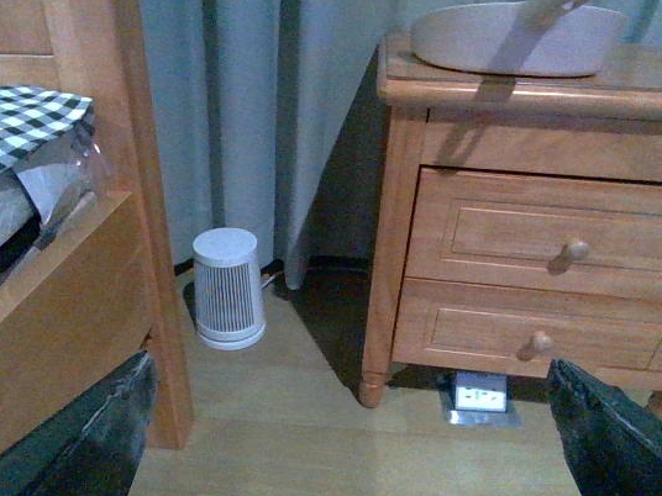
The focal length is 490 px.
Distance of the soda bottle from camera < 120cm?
There isn't a soda bottle in this view.
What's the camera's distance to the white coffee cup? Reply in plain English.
I'd need a view that shows the white coffee cup, and this one doesn't.
How far off is the floor power socket from whoever took this picture? Reply in plain English.
73.2cm.
